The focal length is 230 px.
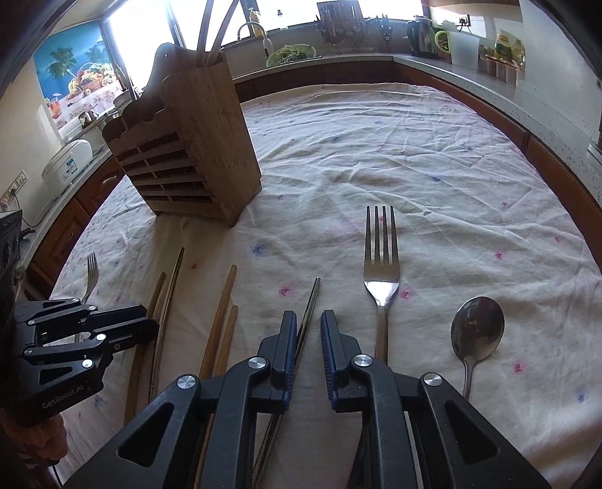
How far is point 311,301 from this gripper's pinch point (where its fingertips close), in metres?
0.014

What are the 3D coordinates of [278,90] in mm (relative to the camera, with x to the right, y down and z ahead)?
(-137, -850, 945)

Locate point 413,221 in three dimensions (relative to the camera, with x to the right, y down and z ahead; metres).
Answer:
(0.080, -0.027, 0.157)

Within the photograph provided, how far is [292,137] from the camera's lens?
285 mm

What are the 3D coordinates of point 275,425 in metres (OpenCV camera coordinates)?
(-0.016, 0.086, 0.096)

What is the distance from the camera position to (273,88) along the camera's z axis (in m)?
0.935

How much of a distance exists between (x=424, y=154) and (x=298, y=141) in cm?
15.6

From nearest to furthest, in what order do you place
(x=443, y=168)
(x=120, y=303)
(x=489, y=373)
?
(x=489, y=373), (x=120, y=303), (x=443, y=168)

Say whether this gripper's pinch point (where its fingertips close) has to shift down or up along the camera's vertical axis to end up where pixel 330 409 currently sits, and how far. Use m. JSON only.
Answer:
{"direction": "down", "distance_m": 0.039}

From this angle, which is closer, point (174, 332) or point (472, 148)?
point (174, 332)

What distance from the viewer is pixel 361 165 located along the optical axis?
214 millimetres

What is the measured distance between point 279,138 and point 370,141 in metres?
0.126

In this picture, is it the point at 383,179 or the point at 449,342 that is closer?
the point at 449,342

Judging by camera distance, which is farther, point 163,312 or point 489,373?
point 163,312

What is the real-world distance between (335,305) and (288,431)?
0.077m

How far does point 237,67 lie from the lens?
118.3 cm

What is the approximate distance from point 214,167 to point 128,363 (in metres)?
0.172

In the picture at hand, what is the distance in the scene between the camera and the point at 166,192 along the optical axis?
0.194 meters

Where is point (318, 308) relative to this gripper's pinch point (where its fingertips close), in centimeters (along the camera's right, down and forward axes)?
(0.6, -0.7, 0.5)

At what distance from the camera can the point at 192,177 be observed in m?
0.161

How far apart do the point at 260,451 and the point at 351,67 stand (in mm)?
1273

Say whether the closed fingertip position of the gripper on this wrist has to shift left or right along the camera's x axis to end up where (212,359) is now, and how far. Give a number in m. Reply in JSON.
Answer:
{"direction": "left", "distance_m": 0.059}

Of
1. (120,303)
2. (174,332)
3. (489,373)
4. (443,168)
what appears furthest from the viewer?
(443,168)

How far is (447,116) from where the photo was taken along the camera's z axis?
0.889ft

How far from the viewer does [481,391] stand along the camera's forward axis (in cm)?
8.0

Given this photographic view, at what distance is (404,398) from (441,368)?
0.173ft

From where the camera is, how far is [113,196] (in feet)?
1.191
